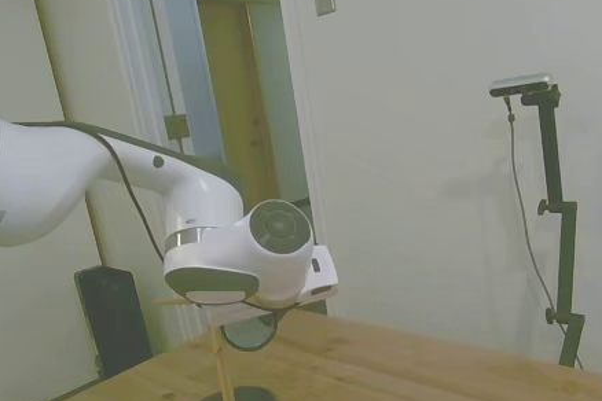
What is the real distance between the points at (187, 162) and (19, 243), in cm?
21.7
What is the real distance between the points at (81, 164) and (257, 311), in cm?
35.3
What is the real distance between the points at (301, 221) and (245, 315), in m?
0.235
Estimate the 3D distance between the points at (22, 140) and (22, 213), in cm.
6.3
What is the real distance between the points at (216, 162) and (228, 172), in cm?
1.9
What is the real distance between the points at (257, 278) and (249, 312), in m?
0.166
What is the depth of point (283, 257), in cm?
61.1
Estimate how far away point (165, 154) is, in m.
0.627
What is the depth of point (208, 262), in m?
0.613
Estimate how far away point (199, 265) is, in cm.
61.1
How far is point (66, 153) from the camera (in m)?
0.501
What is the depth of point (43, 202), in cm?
46.9
